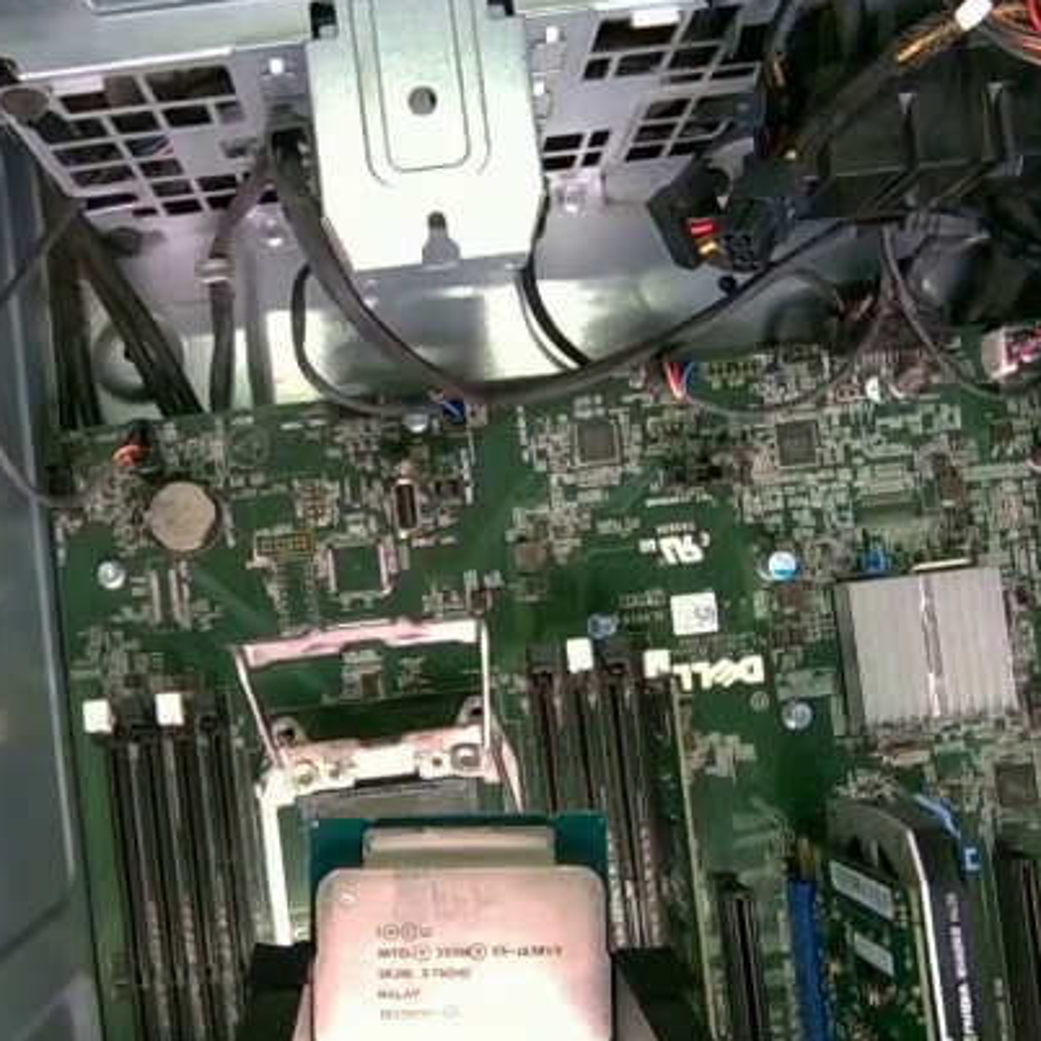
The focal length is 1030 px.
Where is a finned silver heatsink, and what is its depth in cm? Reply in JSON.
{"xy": [923, 635], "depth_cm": 29.0}
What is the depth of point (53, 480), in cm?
29.5
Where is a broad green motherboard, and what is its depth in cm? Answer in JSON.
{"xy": [791, 646], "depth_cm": 29.8}
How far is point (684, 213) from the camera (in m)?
0.263
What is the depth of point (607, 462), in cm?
30.0
